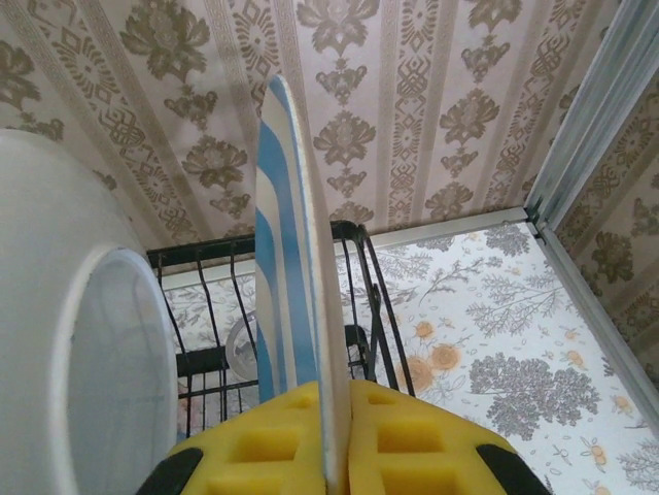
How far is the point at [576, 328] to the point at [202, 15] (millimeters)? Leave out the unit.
497
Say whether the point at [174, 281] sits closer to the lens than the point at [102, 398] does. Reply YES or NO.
NO
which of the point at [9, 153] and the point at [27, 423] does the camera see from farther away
point at [9, 153]
